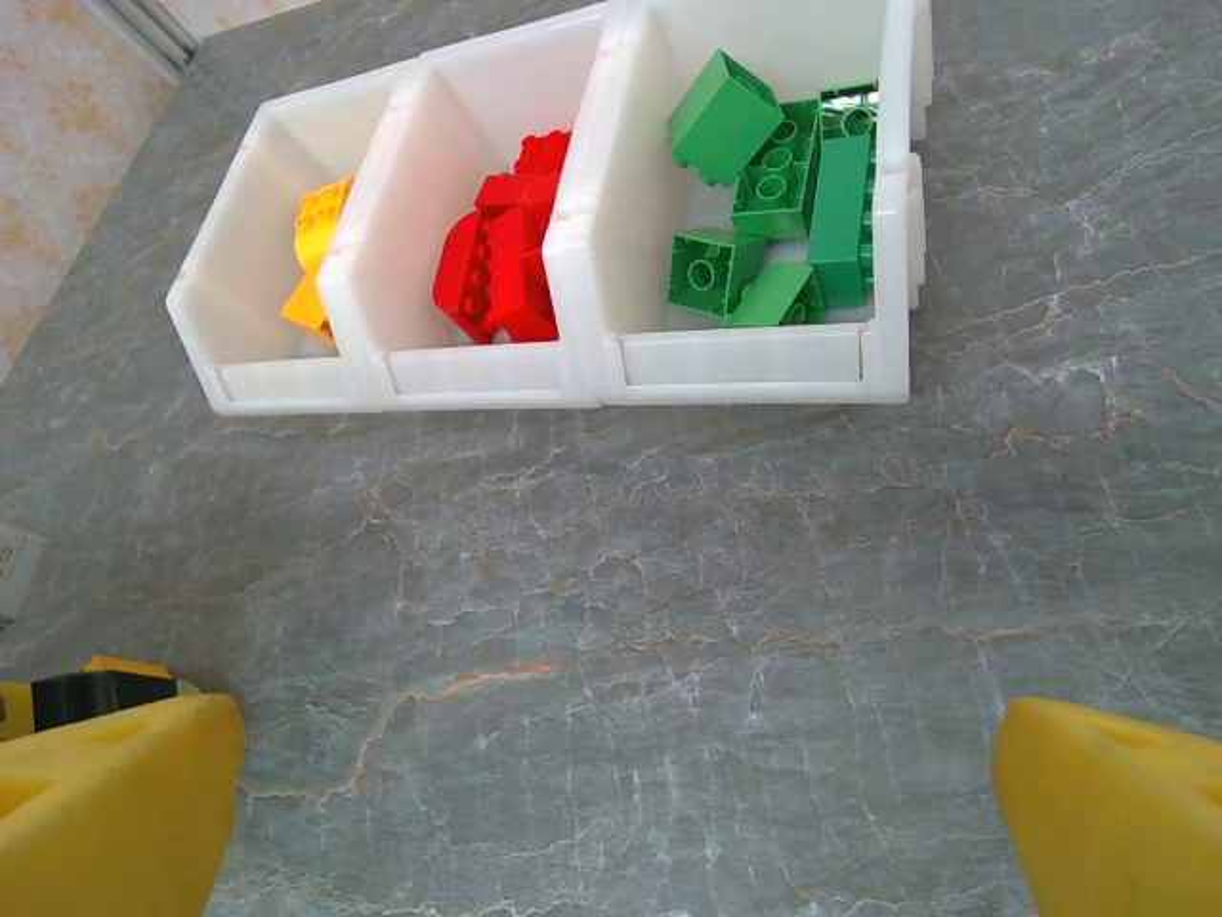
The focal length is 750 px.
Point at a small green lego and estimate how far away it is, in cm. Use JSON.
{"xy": [774, 195], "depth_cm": 32.4}
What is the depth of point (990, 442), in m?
0.27
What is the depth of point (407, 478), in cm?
37.4
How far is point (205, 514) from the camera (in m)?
0.43
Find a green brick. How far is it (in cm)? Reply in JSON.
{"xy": [728, 115], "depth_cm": 31.0}
